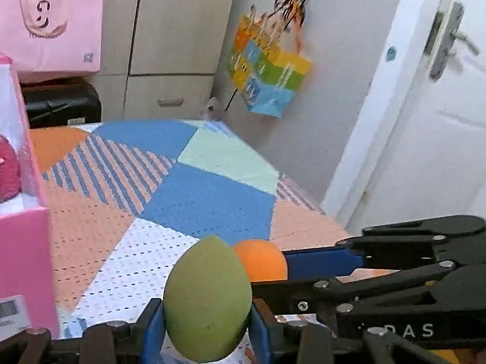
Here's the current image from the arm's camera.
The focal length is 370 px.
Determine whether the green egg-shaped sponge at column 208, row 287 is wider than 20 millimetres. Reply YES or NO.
YES

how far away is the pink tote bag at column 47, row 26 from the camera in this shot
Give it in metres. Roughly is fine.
0.78 metres

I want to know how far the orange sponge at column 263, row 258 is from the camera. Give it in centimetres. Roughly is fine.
21 centimetres

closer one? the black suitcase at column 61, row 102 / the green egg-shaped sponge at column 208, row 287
the green egg-shaped sponge

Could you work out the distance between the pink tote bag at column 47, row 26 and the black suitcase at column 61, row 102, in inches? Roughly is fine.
8 inches

